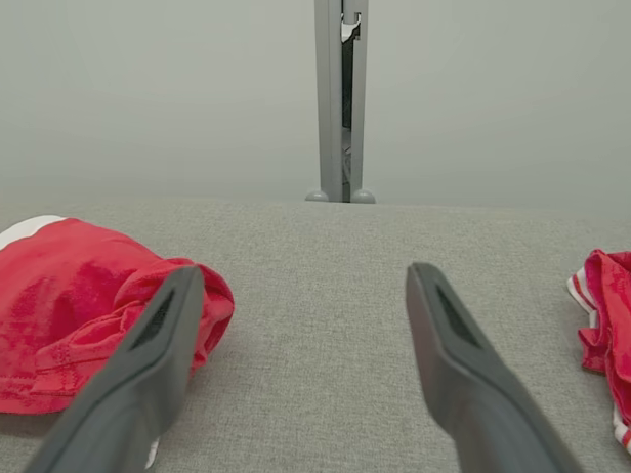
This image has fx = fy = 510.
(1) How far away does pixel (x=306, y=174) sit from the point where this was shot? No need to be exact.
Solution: 32in.
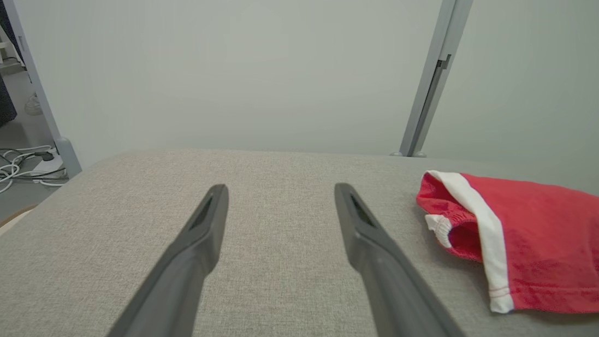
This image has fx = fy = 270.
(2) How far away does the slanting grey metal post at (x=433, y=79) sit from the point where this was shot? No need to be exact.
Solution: 27in.
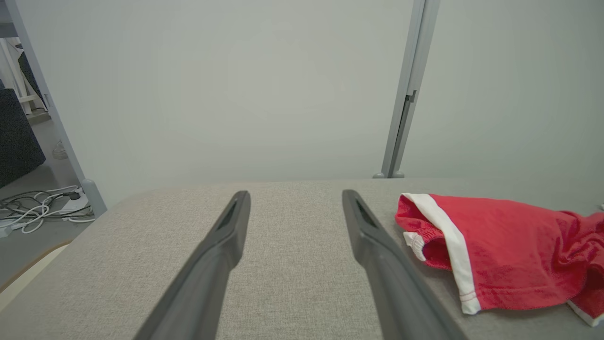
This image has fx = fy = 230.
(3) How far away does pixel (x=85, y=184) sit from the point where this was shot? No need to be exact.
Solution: 29in.
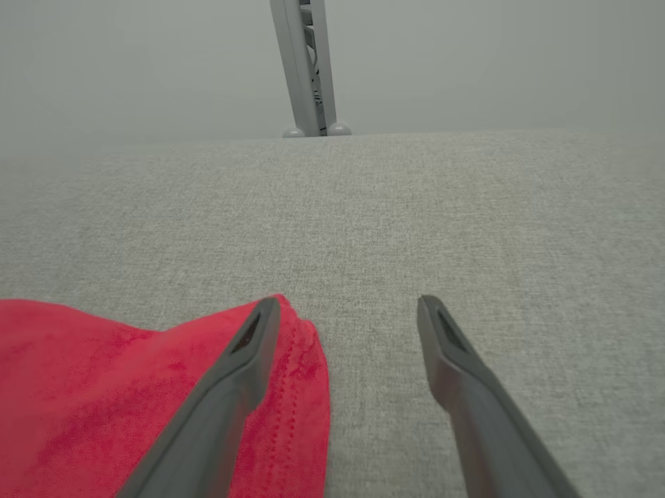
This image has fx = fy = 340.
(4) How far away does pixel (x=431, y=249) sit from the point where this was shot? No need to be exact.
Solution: 6in.
